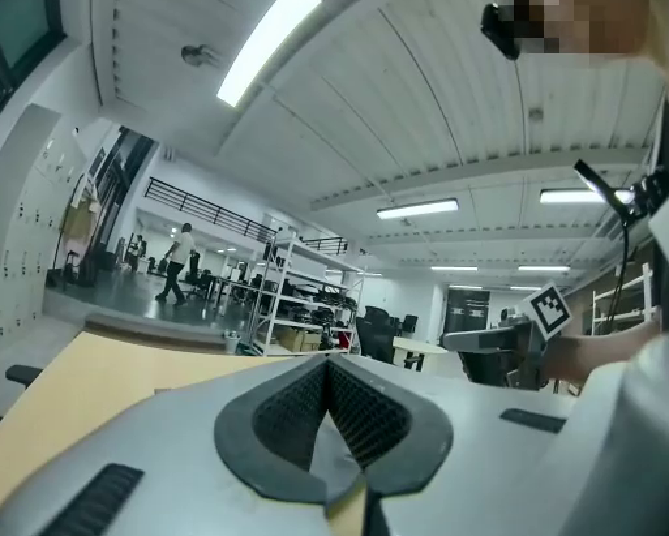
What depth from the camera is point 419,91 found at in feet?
4.08

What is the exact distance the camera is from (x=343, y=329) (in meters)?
3.70

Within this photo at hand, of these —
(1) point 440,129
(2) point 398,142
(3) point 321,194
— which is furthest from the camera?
(3) point 321,194

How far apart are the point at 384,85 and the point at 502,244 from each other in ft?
13.05

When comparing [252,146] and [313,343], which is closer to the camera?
[252,146]

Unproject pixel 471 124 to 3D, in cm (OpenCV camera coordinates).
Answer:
(129.5, -131.7, 138.3)

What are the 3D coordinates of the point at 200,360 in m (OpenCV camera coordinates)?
(-0.528, 0.375, 0.644)

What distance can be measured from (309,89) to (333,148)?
793 mm

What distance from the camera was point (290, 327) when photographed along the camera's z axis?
304.2cm

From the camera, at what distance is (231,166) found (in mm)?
2557

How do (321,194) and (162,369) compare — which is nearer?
(162,369)

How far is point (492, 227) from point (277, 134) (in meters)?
3.81

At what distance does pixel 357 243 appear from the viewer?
15.410ft

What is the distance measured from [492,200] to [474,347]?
3.11 m

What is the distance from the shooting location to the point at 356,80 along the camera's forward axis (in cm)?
126.2

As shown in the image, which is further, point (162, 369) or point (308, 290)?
point (308, 290)

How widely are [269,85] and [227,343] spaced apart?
3.07 meters

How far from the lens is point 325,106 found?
62.44 inches

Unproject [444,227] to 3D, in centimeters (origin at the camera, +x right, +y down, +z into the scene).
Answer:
(214.5, -77.7, 356.2)

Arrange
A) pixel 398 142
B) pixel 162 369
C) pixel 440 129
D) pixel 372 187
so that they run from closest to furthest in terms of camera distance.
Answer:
pixel 162 369 < pixel 440 129 < pixel 398 142 < pixel 372 187

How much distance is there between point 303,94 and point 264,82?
40.6 cm

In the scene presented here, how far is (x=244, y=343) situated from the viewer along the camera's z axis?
2641 millimetres

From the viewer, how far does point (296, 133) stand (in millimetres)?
2013
